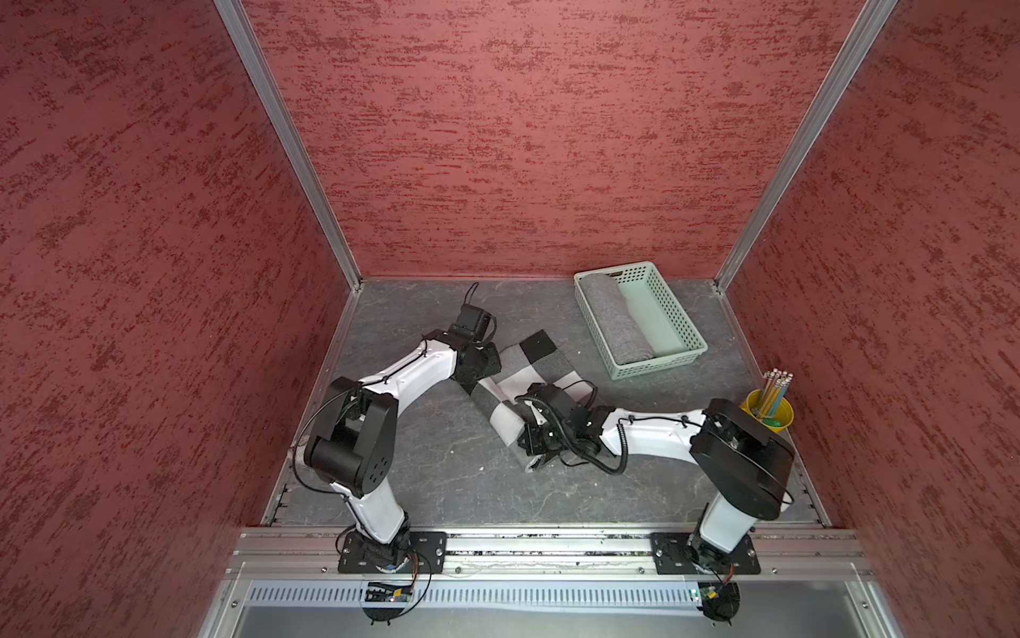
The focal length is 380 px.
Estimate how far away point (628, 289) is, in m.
1.201
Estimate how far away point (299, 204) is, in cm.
97.2
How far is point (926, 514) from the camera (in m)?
0.641
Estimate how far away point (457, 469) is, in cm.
86.8
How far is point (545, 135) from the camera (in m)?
0.892
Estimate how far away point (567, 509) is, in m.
0.813
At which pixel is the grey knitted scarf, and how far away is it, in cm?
(605, 294), 108.8 cm
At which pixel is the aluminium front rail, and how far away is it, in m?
(315, 553), 0.769 m
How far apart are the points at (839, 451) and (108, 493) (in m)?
1.273
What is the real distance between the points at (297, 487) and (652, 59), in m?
1.164
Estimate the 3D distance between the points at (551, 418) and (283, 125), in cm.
87.0
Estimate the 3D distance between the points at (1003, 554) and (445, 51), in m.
1.217
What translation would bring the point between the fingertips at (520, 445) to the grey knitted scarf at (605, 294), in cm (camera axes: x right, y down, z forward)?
23.9, -35.6, 21.1
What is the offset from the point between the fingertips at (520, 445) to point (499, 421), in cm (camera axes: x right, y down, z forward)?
-4.8, -5.1, 0.8
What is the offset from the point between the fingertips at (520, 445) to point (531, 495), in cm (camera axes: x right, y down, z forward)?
2.4, 9.2, -4.8
